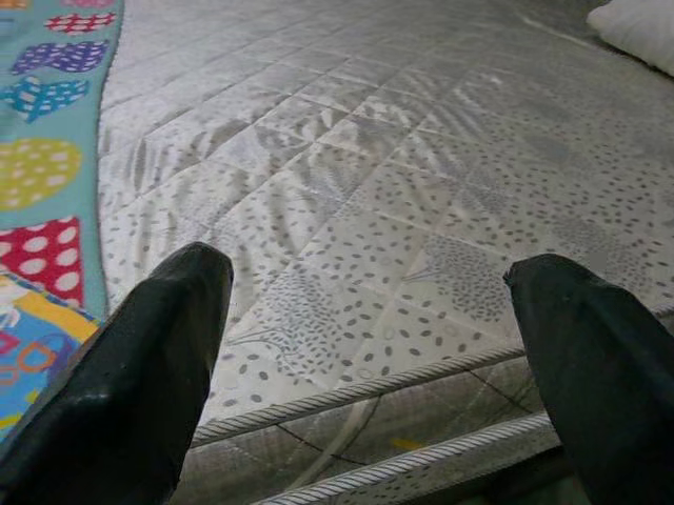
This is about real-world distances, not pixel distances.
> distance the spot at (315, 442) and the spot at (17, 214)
I get 36.1cm.
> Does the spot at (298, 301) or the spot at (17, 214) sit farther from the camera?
The spot at (17, 214), it's more distant.
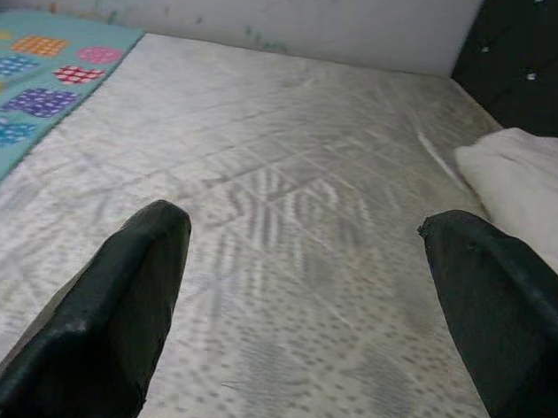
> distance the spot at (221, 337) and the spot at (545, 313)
I get 45.5cm.
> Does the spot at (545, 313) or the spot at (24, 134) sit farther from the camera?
The spot at (24, 134), it's more distant.
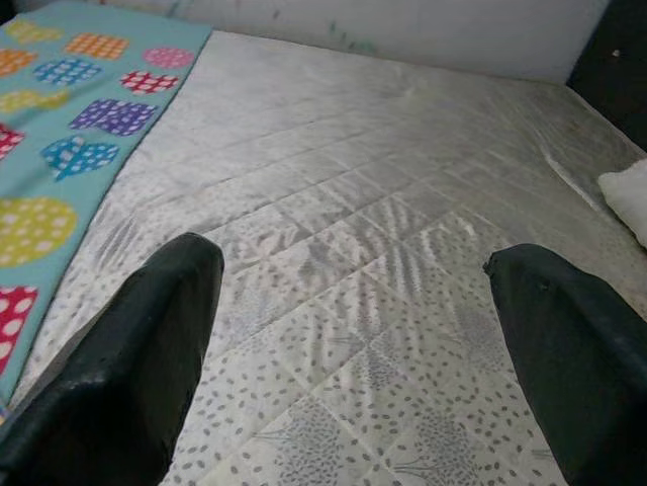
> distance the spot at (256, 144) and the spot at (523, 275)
I get 78.3cm.
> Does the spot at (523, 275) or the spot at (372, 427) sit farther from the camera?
The spot at (372, 427), it's more distant.
